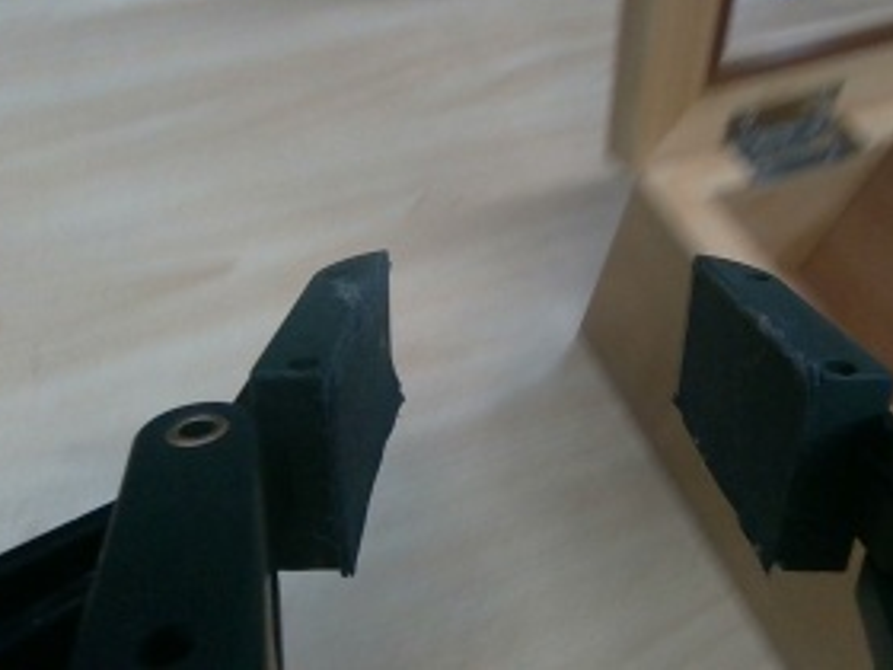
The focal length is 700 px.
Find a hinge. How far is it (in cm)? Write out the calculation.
Position in the image: (786, 135)
Endpoints: (781, 103), (800, 170)
Span in the image = sqrt((800 - 781)**2 + (170 - 103)**2) = 70 px
Real span ~ 1.9 cm
Distance from the camera = focal length * real span / span in the image = 700 * 1.9 / 70 = 19.0 cm
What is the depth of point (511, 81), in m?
0.30
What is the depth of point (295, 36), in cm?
31.0
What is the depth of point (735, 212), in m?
0.18
